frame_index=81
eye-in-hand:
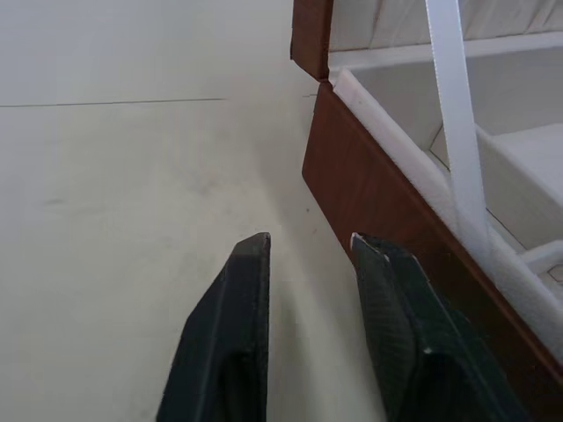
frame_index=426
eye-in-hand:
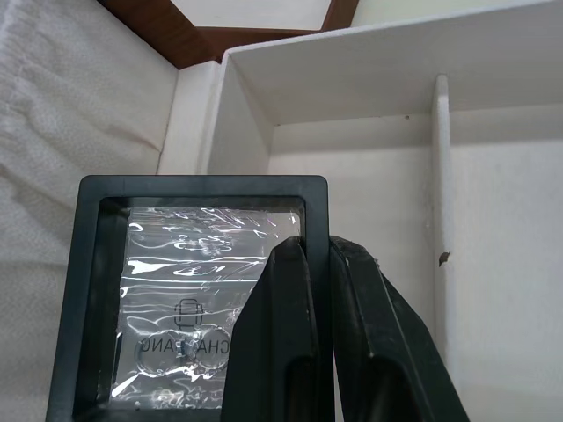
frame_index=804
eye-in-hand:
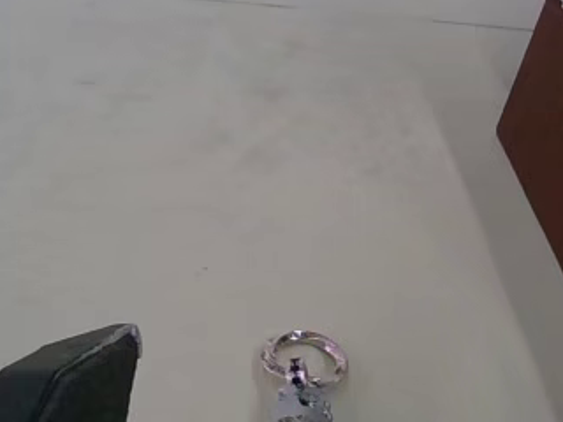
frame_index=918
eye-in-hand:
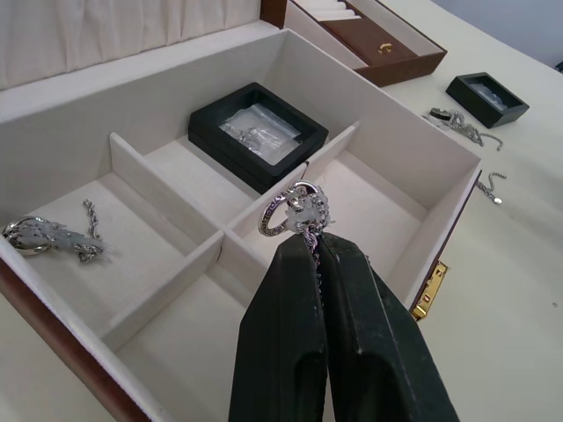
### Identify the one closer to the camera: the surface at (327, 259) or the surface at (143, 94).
surface at (327, 259)

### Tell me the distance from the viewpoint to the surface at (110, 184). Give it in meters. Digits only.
0.183

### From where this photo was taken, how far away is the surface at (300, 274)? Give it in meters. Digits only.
0.072

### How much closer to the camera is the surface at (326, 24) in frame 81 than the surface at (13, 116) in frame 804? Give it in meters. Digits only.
0.111

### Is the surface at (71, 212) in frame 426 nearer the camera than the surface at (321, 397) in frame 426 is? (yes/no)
No.

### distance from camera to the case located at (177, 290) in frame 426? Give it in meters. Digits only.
0.097

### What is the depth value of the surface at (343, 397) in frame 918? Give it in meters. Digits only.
0.064

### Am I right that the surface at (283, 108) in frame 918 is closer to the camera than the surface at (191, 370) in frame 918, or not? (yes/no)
No.

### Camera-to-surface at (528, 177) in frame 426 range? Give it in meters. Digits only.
0.134

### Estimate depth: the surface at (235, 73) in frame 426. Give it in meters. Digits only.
0.135

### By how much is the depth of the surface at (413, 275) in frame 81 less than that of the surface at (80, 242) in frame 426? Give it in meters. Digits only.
0.020

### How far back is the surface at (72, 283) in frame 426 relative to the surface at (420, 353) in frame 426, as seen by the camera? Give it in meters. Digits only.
0.032

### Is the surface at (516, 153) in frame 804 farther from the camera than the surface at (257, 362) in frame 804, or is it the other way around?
surface at (516, 153) in frame 804

